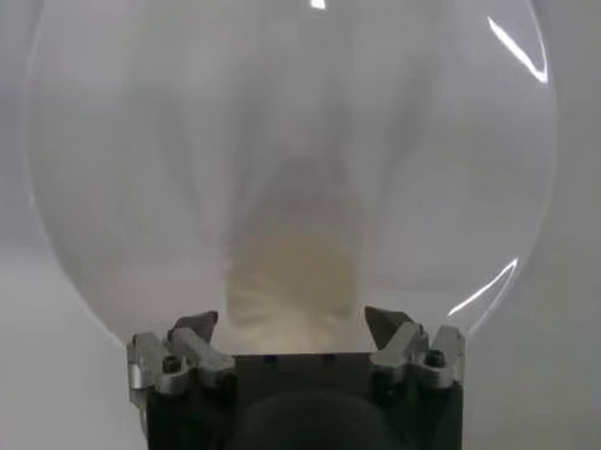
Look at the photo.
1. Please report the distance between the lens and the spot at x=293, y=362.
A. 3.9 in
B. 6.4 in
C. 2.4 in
B
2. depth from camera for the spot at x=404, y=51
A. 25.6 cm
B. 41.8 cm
A
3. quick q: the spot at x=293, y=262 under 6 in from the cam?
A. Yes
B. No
B
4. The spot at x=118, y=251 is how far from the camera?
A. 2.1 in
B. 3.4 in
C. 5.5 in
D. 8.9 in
D
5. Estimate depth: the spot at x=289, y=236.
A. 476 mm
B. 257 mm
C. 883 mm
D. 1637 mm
B
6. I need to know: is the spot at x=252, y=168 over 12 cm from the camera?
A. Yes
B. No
A
